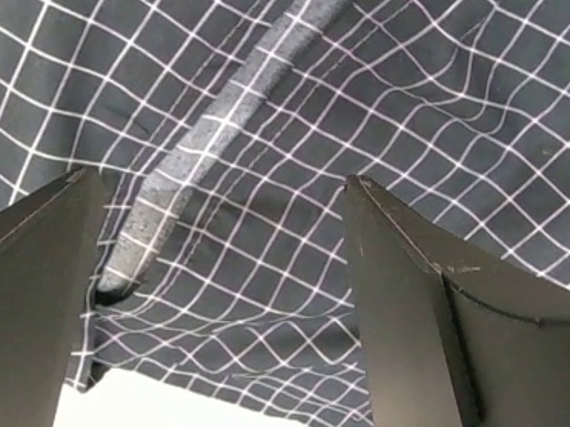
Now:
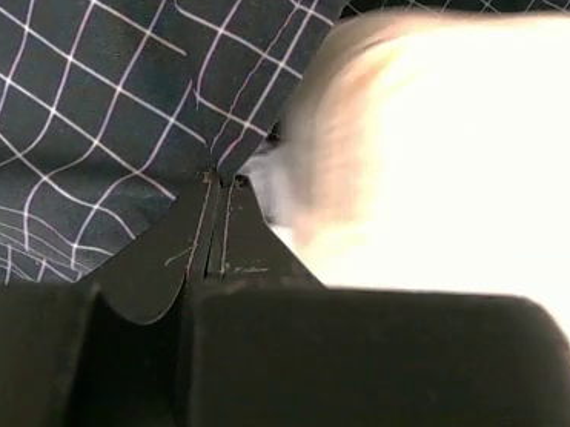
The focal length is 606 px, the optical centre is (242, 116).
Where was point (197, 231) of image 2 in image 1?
on the gripper
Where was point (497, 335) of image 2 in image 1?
on the gripper
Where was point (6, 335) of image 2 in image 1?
on the gripper
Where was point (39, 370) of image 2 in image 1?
on the gripper
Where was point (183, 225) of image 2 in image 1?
on the gripper
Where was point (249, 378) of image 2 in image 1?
on the gripper
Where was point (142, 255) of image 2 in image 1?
on the gripper
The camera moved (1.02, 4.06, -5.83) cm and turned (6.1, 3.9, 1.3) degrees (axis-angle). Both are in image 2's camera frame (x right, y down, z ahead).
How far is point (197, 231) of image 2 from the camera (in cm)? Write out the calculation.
Match in image 1: it moves with the camera, so can't triangulate
Depth by eye ≈ 10.1 cm
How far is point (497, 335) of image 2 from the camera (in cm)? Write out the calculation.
Match in image 1: it moves with the camera, so can't triangulate
Depth by eye ≈ 3.2 cm
